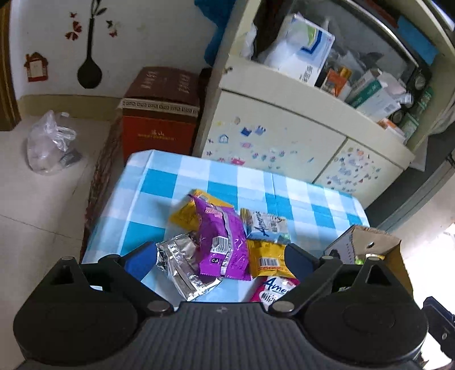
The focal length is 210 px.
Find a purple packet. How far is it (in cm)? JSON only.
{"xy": [221, 233], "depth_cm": 25.1}
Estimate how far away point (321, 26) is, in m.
0.274
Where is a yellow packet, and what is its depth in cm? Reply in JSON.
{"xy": [266, 255], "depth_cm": 28.5}
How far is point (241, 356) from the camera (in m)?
0.041
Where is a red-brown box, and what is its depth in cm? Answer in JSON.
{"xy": [160, 104], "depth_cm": 49.1}
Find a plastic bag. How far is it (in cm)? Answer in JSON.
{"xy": [51, 152], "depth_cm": 52.0}
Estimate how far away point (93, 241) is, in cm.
25.4
